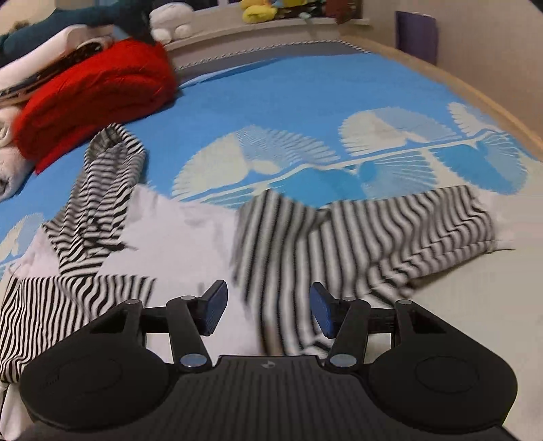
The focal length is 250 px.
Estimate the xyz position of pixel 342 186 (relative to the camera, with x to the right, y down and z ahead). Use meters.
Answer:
(0.102, -0.057, 0.342)

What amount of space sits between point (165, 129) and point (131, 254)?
376 millimetres

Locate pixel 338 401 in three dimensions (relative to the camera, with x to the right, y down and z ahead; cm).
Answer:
(1.5, 3.7, 4.3)

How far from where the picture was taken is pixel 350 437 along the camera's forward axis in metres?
0.033

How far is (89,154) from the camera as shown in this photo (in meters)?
0.469

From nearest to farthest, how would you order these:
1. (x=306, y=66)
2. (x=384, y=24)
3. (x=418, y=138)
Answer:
1. (x=418, y=138)
2. (x=306, y=66)
3. (x=384, y=24)

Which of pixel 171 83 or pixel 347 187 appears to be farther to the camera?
pixel 171 83

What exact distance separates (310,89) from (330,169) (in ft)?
1.129

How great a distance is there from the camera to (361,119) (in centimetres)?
45.9

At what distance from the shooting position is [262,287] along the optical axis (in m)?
0.248

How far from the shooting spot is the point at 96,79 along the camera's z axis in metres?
0.472

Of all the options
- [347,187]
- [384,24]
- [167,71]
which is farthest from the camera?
[384,24]

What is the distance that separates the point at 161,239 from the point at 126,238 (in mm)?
65

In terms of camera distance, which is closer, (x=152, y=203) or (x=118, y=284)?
(x=118, y=284)

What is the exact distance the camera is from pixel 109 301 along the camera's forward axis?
0.261 meters

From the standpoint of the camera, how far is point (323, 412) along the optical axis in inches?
1.60

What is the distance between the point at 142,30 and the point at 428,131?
90.0cm

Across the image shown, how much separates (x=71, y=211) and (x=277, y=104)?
0.496m

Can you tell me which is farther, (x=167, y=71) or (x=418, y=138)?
(x=167, y=71)

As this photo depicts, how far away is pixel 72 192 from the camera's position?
406mm

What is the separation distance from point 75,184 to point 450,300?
0.672 m

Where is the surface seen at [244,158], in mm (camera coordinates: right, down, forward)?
(-42, -116, 415)

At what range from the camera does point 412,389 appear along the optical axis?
0.138ft
